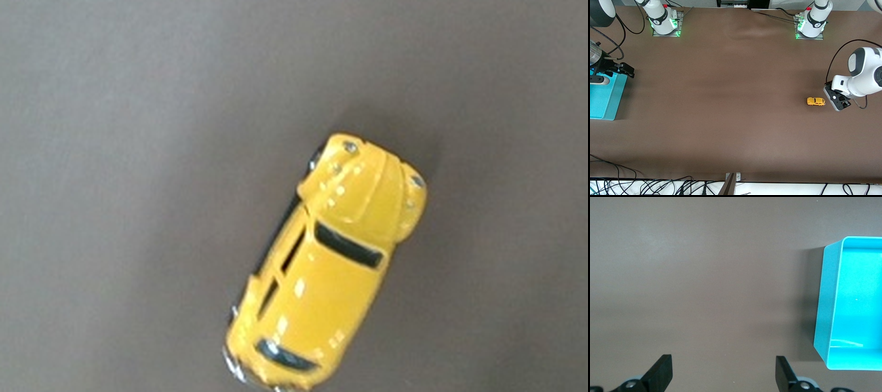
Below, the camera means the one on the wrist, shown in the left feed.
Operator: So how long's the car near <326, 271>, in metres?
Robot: 0.107 metres.
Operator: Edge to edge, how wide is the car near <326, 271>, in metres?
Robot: 0.045 metres.
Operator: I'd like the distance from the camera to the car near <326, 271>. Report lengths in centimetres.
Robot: 27.7 centimetres.
